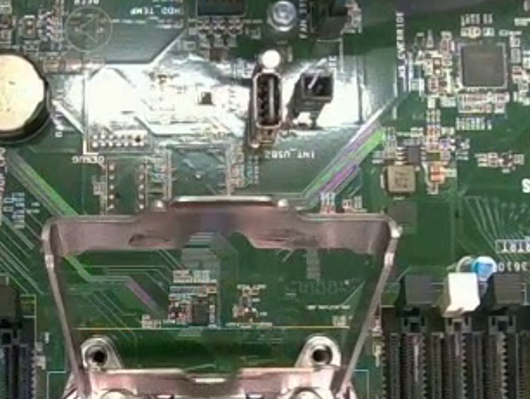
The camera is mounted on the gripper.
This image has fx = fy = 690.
Would the centre of the photo get closer to the green board near [449, 130] if the green board near [449, 130] were nudged slightly rightward?
A. no
B. yes
A. no
From the middle of the image, which direction, left or right, should a sideways sweep go so that it meets the green board near [449, 130] on its way to the border?
A. right
B. left
A. right
